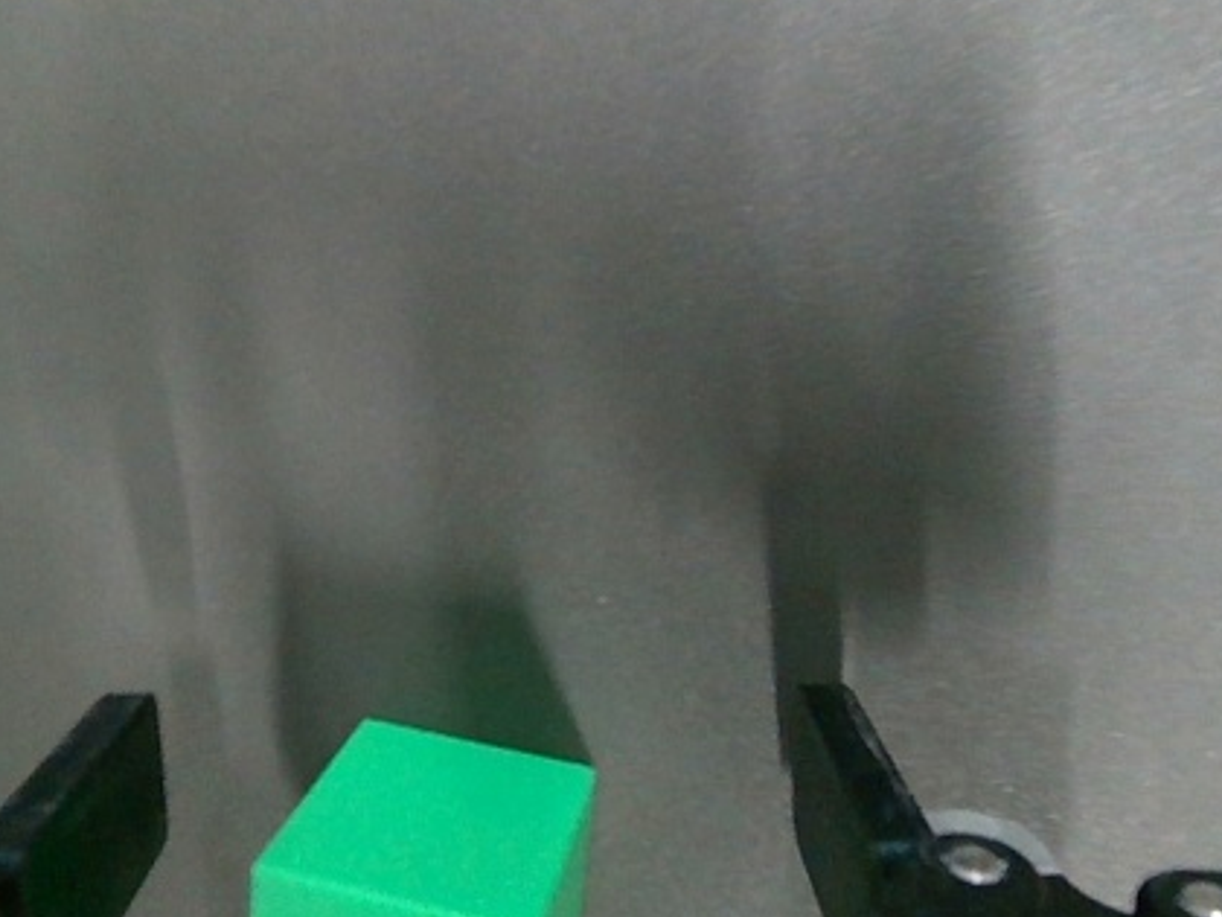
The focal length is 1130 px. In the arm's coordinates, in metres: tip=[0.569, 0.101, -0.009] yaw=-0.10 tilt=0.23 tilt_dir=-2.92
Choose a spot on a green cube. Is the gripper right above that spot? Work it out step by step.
Green cube: pixel (423, 900)
Spot straight below the gripper: (482, 768)
Offset right in the image: about 0.004 m
Offset up in the image: about 0.004 m
Image right, in the arm's axes = (cos(yaw), sin(yaw)) = (cos(-0.10), sin(-0.10)) = (0.995, -0.100)
Image up, in the arm's axes = (-sin(yaw), cos(yaw)) = (0.100, 0.995)
Move = offset right * image right + offset up * image up = 0.004 * (0.995, -0.100) + 0.004 * (0.100, 0.995) = (0.004, 0.004) m
New position = tip + move = (0.569, 0.101) + (0.004, 0.004) = (0.573, 0.105) m
Distance to move = sqrt(0.004^2 + 0.004^2) = 0.006 m
Lined up (within 0.02 m)? 0.006 < 0.02, so yes
